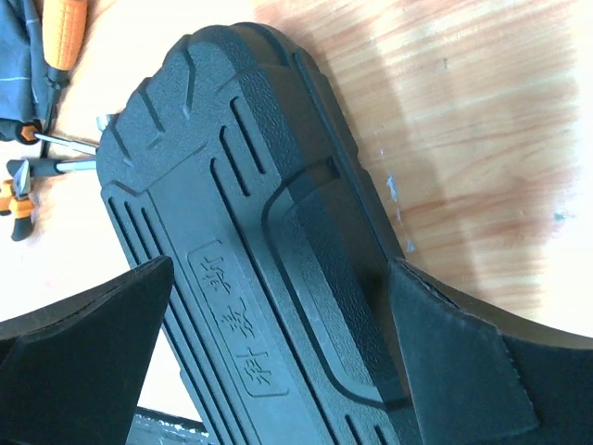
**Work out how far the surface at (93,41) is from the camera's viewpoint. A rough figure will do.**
281 mm.

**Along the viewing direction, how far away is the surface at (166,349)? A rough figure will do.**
337 mm.

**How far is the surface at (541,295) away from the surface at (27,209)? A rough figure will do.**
473 mm.

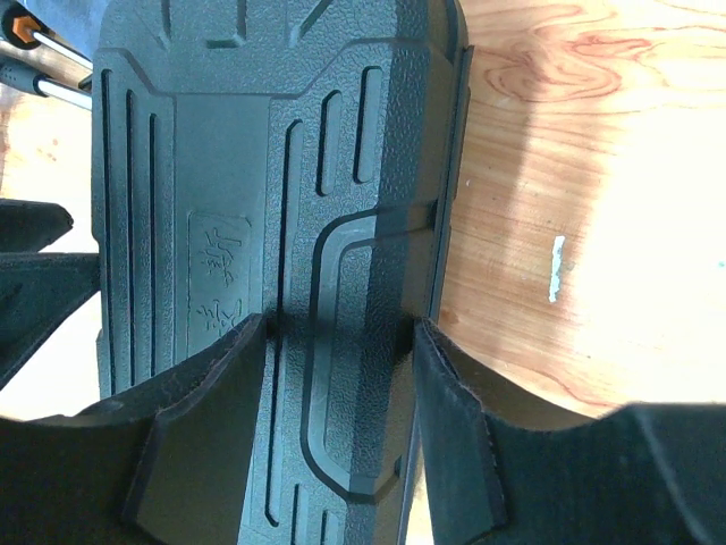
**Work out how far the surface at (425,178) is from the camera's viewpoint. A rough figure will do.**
130 mm.

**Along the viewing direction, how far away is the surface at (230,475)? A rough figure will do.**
102 mm.

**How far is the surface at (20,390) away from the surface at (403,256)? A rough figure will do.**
375 mm.

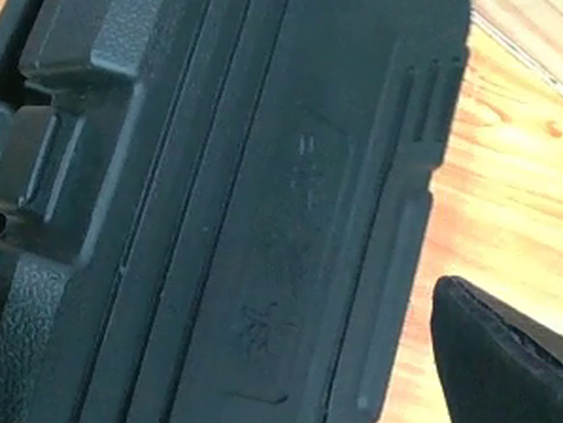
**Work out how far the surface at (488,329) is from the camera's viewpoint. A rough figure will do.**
119 mm.

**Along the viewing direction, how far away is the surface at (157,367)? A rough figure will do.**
171 mm.

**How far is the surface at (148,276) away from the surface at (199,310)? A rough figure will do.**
20 mm.

